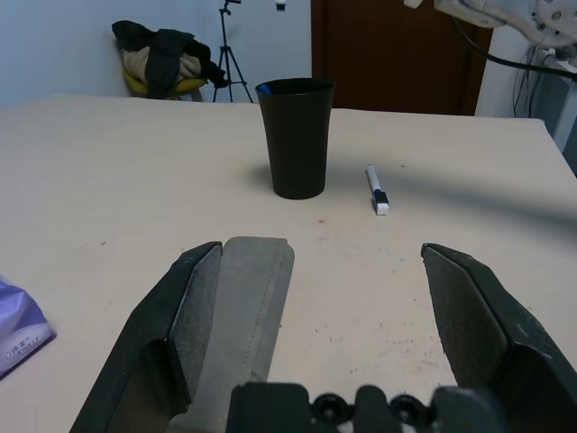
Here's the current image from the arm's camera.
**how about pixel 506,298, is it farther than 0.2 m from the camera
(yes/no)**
No.

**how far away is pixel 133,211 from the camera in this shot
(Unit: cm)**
It's 39.1 cm away.

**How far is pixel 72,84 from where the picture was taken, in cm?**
Close to 144.3 cm.

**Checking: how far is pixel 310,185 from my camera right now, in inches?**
Around 15.2 in.

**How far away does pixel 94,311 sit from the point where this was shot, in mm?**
Approximately 262 mm.

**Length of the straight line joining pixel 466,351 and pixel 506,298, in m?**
About 0.017 m apart.

